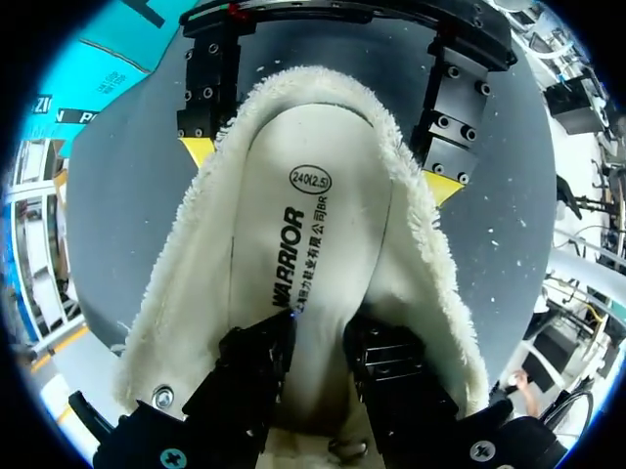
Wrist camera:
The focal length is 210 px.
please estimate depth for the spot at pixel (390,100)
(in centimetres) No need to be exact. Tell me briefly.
About 9 cm.
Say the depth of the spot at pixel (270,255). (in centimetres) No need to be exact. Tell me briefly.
Somewhere near 9 cm.
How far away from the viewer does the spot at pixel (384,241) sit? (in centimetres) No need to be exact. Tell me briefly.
I'd say 8 cm.
